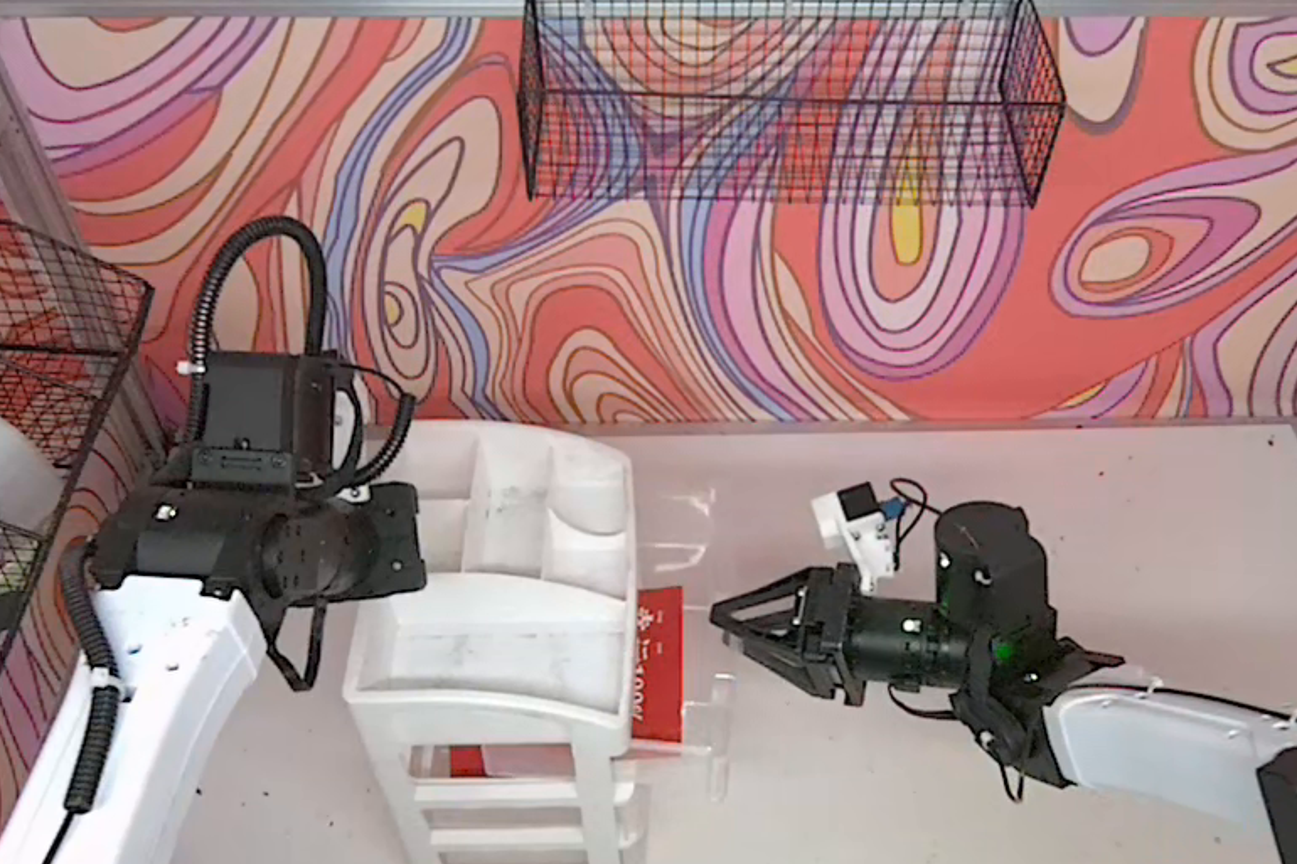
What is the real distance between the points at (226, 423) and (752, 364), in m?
0.693
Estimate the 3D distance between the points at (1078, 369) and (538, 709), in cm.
73.0
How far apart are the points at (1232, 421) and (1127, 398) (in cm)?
11.3
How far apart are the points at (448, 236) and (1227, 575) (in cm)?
76.5
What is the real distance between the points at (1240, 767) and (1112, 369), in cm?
73.3
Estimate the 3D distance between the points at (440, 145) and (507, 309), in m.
0.172
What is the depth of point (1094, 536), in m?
1.155
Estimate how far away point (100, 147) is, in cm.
102.0
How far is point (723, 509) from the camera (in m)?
0.943
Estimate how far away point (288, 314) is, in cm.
116.4
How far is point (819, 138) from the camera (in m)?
1.030
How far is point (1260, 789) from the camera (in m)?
0.530
